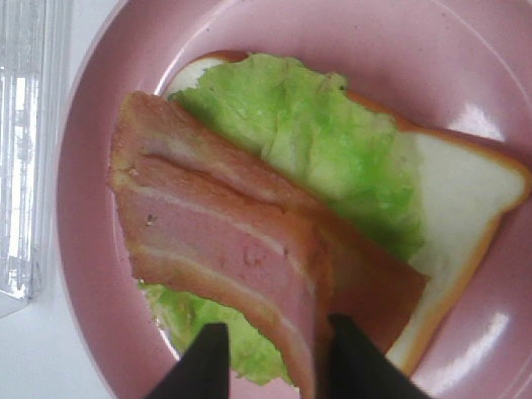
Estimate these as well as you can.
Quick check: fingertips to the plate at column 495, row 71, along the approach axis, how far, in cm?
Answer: 5 cm from the fingertips.
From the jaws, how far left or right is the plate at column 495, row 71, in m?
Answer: About 0.07 m to the right.
